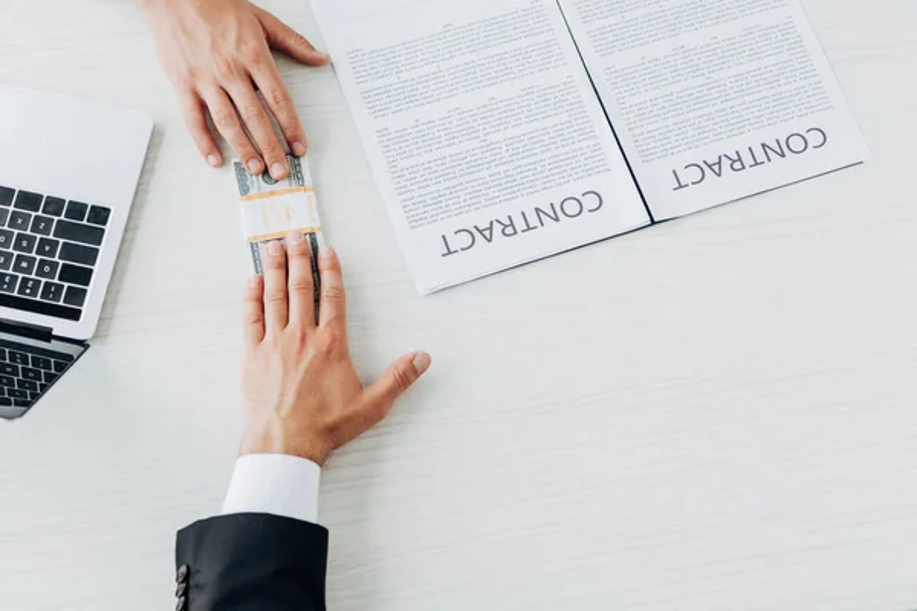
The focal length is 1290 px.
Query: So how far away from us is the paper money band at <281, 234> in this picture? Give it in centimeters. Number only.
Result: 115.5
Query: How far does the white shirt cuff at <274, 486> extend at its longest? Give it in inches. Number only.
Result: 2.8
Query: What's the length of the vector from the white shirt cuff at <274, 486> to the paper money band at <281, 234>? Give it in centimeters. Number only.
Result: 23.0
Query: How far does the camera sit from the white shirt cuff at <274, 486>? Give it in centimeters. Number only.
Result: 106.8
